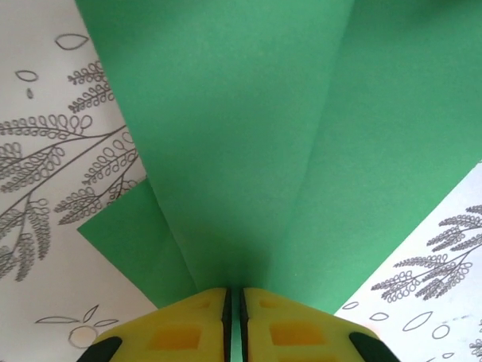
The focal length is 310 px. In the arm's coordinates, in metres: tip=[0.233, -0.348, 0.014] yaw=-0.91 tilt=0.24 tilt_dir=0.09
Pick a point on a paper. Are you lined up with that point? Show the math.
Paper: pixel (55, 154)
Spot straight below the gripper: (235, 299)
Gap right in the image: about -0.045 m
Gap up in the image: about 0.046 m
Image right, in the arm's axes = (cos(yaw), sin(yaw)) = (cos(-0.91), sin(-0.91)) = (0.614, -0.790)
Image up, in the arm's axes = (-sin(yaw), cos(yaw)) = (0.790, 0.614)
Move = gap right * image right + gap up * image up = -0.045 * (0.614, -0.790) + 0.046 * (0.790, 0.614) = (0.009, 0.064) m
Goal = tip + move = (0.233, -0.348) + (0.009, 0.064) = (0.242, -0.284) m
Length of the move = sqrt(0.009^2 + 0.064^2) = 0.065 m
Lined up (within 0.02 m)? 0.065 >= 0.02, so no
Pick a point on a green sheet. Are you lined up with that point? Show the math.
Green sheet: pixel (302, 126)
Spot straight below the gripper: (235, 299)
Gap right in the image: about 0.018 m
Gap up in the image: about 0.051 m
Image right, in the arm's axes = (cos(yaw), sin(yaw)) = (cos(-0.91), sin(-0.91)) = (0.614, -0.790)
Image up, in the arm's axes = (-sin(yaw), cos(yaw)) = (0.790, 0.614)
Move = gap right * image right + gap up * image up = 0.018 * (0.614, -0.790) + 0.051 * (0.790, 0.614) = (0.051, 0.017) m
Goal = tip + move = (0.233, -0.348) + (0.051, 0.017) = (0.284, -0.331) m
Length of the move = sqrt(0.051^2 + 0.017^2) = 0.054 m
Lined up (within 0.02 m)? 0.054 >= 0.02, so no
